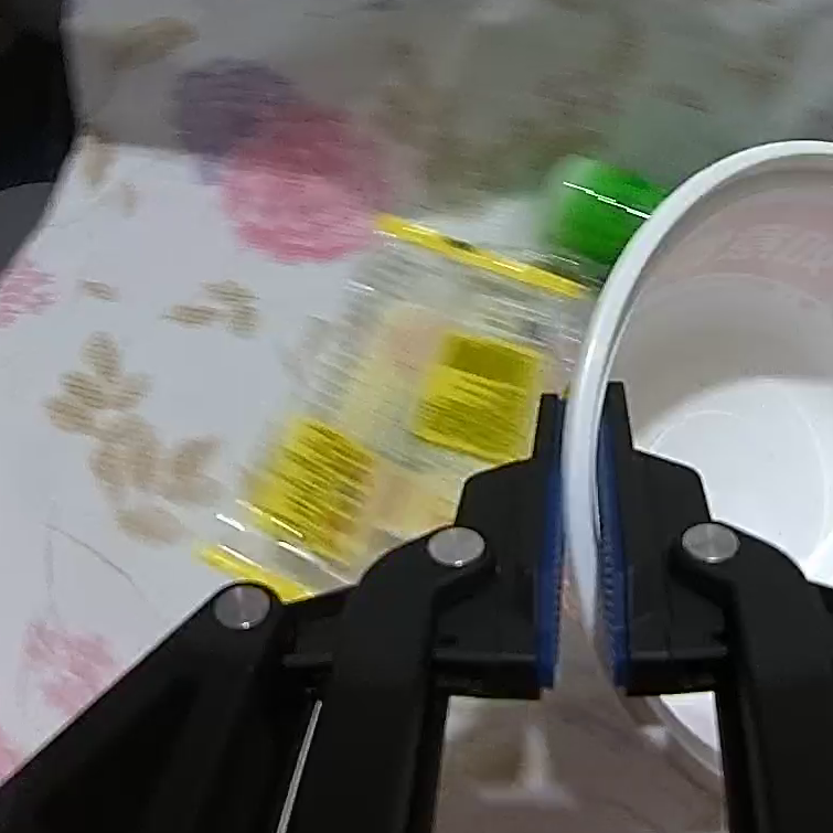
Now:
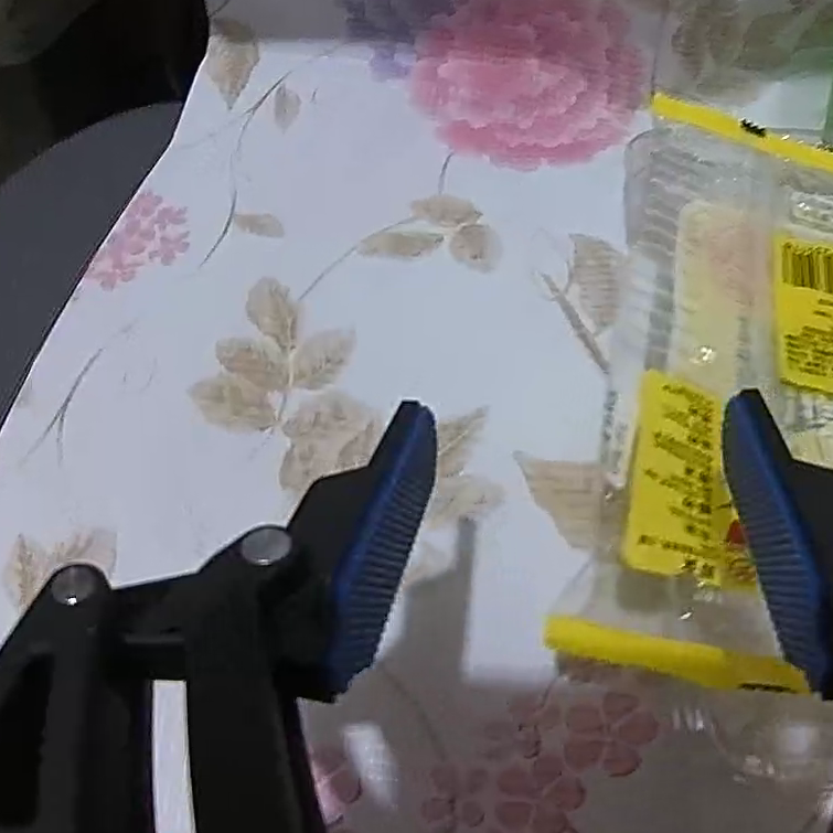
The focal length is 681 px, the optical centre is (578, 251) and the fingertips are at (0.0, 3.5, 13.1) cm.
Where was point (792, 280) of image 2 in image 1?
[449, 364]
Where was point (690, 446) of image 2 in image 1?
[318, 465]
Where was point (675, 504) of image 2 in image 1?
[293, 495]
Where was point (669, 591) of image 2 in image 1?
[267, 539]
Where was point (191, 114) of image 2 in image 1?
[61, 200]
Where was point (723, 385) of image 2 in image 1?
[361, 432]
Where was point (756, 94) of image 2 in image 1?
[487, 210]
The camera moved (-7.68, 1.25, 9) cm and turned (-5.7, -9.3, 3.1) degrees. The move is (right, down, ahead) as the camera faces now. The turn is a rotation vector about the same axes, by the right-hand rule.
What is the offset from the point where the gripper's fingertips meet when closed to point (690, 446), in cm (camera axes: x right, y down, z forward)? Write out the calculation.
Same point in image 1: (318, 465)
Lens distortion: too large to triangulate
Estimated depth ≈ 14.8 cm
Right of the camera ≈ 2.5 cm
Down from the camera ≈ 4.4 cm
Offset = (right, down, depth) − fingertips = (2.5, 4.4, 14.8) − (0.0, 3.5, 13.1) = (2.5, 0.9, 1.7) cm
Is that point where the fingertips would close? maybe
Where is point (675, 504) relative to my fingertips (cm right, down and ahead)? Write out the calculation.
Same point in image 1: (293, 495)
Lens distortion: too large to triangulate
Estimated depth ≈ 13.3 cm
Right of the camera ≈ 2.0 cm
Down from the camera ≈ 5.2 cm
Offset = (right, down, depth) − fingertips = (2.0, 5.2, 13.3) − (0.0, 3.5, 13.1) = (2.0, 1.7, 0.2) cm
Is that point where the fingertips would close? maybe
